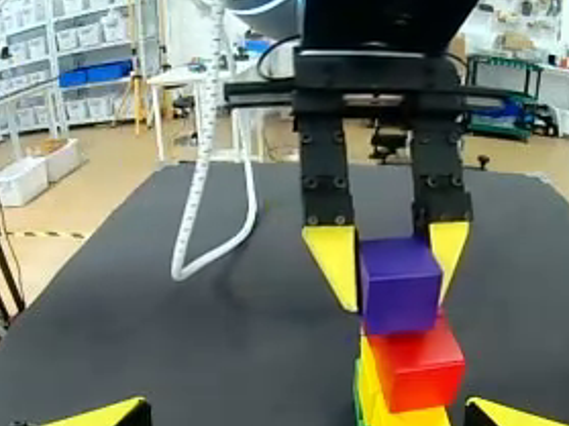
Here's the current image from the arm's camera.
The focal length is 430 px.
If this picture were projected onto a translucent screen, which side would the red cube near (421,365) be on for someone watching from behind it: right or left?
1: right
2: left
Answer: 2: left
If you had to point to where the red cube near (421,365) isn't, would you point right or left of centre?
1: left
2: right
Answer: 1: left
Which vertical edge of the picture, right or left, is nearest to the purple cube near (398,268)?
1: right
2: left
Answer: 1: right
